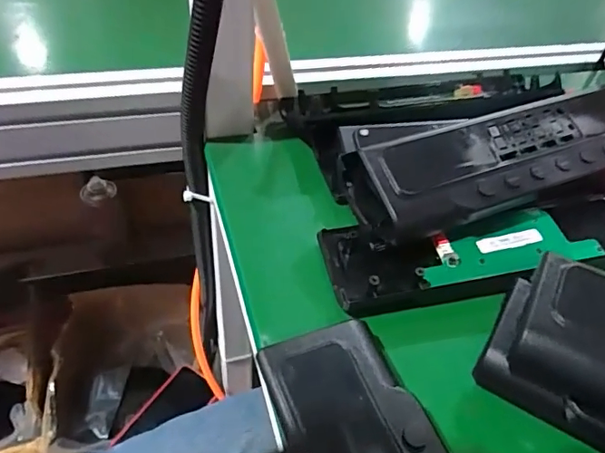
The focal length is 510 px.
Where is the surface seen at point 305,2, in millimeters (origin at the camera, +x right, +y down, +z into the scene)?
(8, -568, 1284)

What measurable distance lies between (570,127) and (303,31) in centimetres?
116.9

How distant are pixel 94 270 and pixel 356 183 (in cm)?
87.6

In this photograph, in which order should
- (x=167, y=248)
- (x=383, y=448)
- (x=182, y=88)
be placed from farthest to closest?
1. (x=167, y=248)
2. (x=182, y=88)
3. (x=383, y=448)

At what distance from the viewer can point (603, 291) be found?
25.5 cm

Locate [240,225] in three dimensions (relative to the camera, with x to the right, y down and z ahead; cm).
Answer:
(-4.3, -0.1, 35.5)

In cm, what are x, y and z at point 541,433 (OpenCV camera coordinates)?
(13.3, 11.5, 27.7)

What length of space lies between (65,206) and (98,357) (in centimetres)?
32.6

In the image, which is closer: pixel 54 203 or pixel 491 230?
pixel 491 230

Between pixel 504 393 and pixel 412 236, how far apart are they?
10.9cm

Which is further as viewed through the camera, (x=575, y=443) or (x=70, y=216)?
(x=70, y=216)

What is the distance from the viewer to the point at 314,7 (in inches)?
51.58

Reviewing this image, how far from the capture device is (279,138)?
0.430 meters

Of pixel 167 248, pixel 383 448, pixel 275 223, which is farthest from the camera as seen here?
pixel 167 248

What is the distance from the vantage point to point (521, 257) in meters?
0.345

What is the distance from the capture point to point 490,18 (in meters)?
1.365

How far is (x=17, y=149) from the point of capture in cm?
46.0

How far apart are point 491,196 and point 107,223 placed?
3.054 ft

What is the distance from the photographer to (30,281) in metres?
1.042

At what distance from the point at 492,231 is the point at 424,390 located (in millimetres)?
128

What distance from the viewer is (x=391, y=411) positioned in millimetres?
243

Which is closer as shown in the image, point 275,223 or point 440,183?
point 440,183

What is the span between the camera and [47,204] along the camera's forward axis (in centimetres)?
103.8
